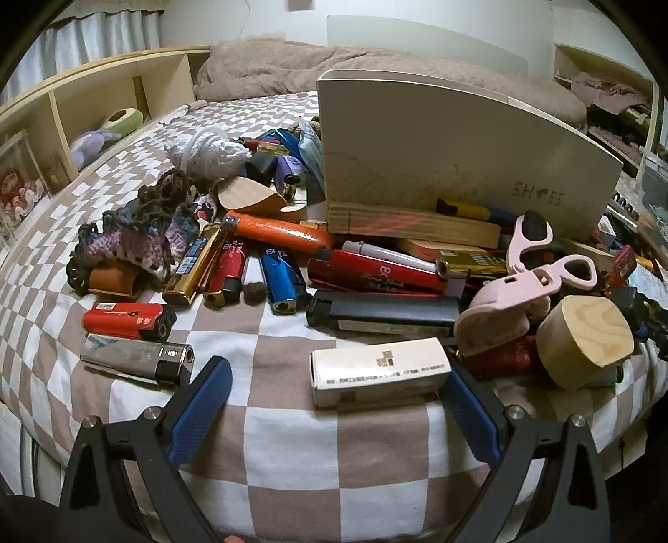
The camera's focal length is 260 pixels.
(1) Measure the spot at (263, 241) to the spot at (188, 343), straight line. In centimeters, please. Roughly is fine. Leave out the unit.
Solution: 8
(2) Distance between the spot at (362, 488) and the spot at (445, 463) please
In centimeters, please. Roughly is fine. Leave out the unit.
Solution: 4
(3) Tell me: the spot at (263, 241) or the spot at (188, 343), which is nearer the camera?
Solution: spot at (188, 343)
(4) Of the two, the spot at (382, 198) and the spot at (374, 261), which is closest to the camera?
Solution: spot at (374, 261)
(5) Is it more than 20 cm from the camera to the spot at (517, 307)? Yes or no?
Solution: no
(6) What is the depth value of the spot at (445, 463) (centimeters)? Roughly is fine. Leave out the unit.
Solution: 8
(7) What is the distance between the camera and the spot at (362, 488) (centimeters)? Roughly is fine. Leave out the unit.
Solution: 8
